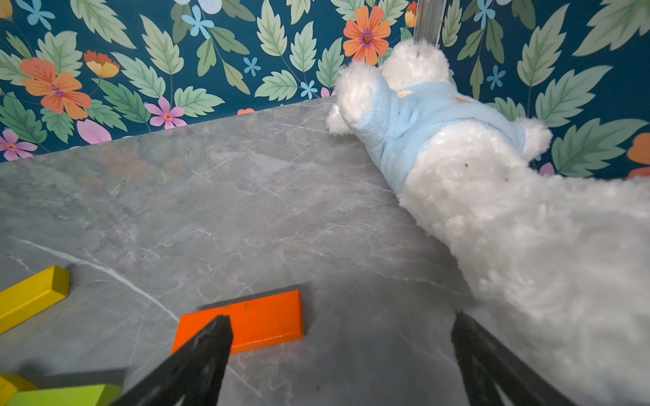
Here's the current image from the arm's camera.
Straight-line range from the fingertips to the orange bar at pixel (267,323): nine centimetres.
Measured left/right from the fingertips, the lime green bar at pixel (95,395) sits fifteen centimetres left.
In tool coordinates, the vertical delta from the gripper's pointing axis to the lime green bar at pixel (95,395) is eight centimetres down.
